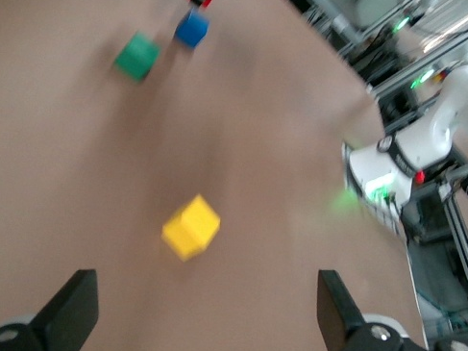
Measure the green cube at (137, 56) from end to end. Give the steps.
Actual span ≈ 6.7 cm
Endpoints: (127, 72), (149, 40)
Span in the image = √((149 − 127)² + (72 − 40)²) = 39 px
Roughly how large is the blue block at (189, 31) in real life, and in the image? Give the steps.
Actual span ≈ 6.7 cm
Endpoints: (183, 41), (202, 16)
Span in the image = √((202 − 183)² + (41 − 16)²) = 31 px
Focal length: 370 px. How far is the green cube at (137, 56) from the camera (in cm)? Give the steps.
Distance = focal length × actual span / span in the image = 370 × 6.7 / 39 = 63.6 cm
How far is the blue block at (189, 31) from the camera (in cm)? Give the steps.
Distance = focal length × actual span / span in the image = 370 × 6.7 / 31 = 80.0 cm
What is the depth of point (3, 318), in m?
0.340
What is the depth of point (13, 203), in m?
0.400
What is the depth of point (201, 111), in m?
0.726
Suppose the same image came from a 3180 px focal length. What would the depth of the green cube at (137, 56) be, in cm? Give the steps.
Distance = focal length × actual span / span in the image = 3180 × 6.7 / 39 = 546.3 cm
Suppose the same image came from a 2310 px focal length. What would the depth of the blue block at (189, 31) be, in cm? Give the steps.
Distance = focal length × actual span / span in the image = 2310 × 6.7 / 31 = 499.3 cm
